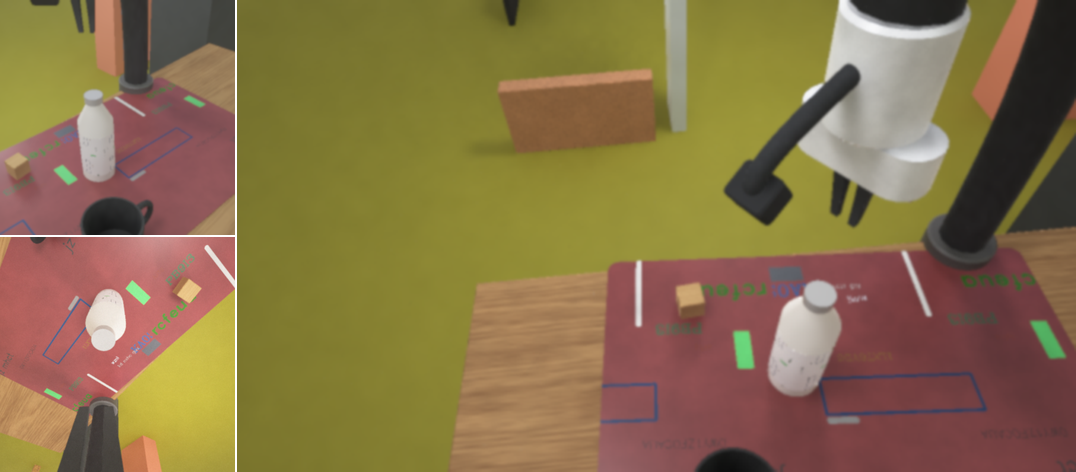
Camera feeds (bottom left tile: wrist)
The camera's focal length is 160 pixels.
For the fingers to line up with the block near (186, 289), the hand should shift 15.0 cm to the right.
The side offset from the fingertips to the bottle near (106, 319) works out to 0.6 cm to the right.
